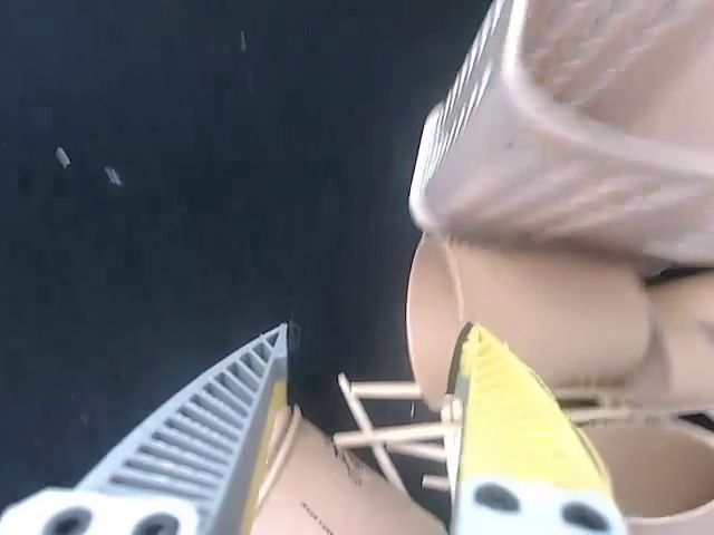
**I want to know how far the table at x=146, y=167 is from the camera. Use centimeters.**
29.7 centimeters

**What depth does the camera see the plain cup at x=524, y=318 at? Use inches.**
8.3 inches

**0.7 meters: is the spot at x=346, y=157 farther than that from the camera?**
nope

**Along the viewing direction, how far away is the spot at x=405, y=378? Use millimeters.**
277 millimeters

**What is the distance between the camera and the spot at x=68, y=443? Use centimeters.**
27.0 centimeters

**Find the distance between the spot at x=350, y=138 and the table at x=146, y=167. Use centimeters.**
12.1 centimeters

